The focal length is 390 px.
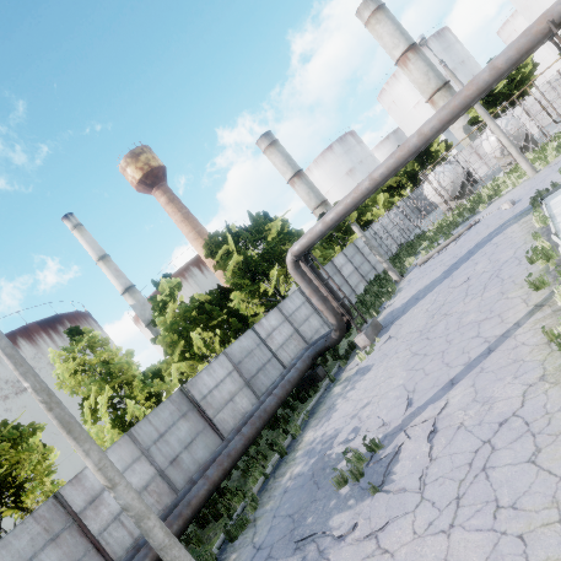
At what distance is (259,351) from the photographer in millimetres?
19855

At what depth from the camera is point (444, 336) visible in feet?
38.6

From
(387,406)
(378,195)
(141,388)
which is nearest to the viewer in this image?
(387,406)

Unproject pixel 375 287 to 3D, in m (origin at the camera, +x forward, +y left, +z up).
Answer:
(30.38, -7.15, -0.70)

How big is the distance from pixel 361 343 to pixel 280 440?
5631 millimetres

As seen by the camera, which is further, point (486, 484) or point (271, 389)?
point (271, 389)

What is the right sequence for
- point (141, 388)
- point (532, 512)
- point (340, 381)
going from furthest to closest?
point (141, 388) → point (340, 381) → point (532, 512)

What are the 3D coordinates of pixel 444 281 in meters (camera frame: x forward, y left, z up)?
(17.42, -7.08, -0.14)

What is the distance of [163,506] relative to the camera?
12.6 m

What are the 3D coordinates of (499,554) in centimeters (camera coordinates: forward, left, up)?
(451, -257, -324)

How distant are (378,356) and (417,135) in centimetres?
760

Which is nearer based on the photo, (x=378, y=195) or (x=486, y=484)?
(x=486, y=484)

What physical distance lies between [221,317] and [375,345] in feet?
30.1

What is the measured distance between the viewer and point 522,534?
179 inches

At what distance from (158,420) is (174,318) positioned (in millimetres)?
15754

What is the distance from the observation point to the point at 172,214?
75.2 meters

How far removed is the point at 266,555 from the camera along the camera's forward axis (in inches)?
305

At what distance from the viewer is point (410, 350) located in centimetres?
1275

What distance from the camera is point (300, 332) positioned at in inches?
905

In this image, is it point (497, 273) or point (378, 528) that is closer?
point (378, 528)

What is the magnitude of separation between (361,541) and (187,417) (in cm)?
1026

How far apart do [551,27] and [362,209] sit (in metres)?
36.1

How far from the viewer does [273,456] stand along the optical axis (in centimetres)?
1283
